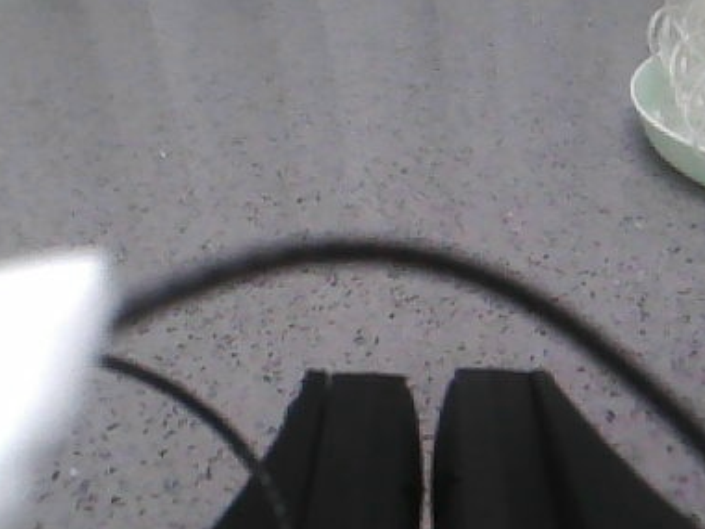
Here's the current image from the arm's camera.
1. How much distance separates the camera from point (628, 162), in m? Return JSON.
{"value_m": 0.347}
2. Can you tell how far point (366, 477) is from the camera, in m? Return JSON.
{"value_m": 0.093}
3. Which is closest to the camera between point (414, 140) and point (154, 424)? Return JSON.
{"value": "point (154, 424)"}
